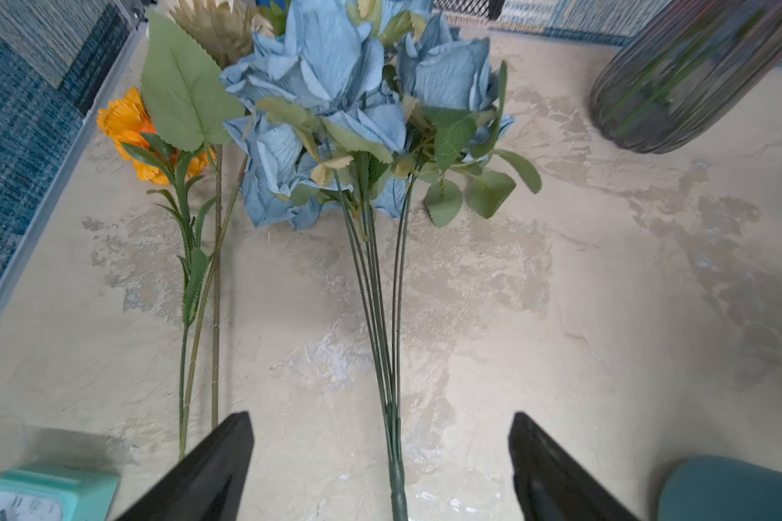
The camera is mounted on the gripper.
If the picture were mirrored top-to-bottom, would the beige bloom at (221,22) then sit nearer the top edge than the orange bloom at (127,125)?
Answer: no
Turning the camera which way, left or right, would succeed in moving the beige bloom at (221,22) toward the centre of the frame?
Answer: left
